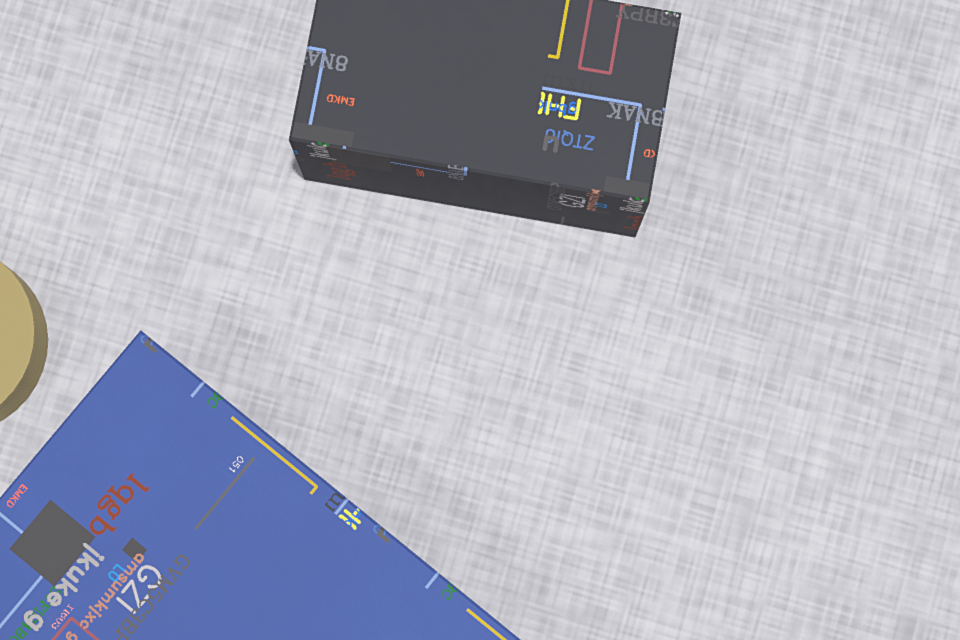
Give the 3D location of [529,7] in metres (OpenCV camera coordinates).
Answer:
(0.014, -0.087, 0.552)

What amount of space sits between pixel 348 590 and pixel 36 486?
9.1 cm

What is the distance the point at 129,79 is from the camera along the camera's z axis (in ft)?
1.975

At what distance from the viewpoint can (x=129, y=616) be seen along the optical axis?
1.771 feet

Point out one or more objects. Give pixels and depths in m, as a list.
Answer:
- box [490,104]: 0.547 m

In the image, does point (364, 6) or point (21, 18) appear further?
point (21, 18)

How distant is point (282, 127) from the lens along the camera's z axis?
600 millimetres

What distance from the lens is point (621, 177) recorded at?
54.4cm

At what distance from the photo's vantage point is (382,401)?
0.587 metres

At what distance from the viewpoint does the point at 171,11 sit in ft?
1.986

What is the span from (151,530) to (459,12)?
167 mm

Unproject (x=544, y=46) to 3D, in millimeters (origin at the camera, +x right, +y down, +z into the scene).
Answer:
(18, -76, 550)

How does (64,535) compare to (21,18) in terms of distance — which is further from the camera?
(21,18)

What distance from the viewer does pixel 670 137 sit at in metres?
0.599

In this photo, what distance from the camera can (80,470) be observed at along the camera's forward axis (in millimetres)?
546

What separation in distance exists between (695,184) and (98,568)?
8.23 inches

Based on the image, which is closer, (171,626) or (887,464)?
(171,626)

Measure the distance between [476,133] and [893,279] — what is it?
139 mm
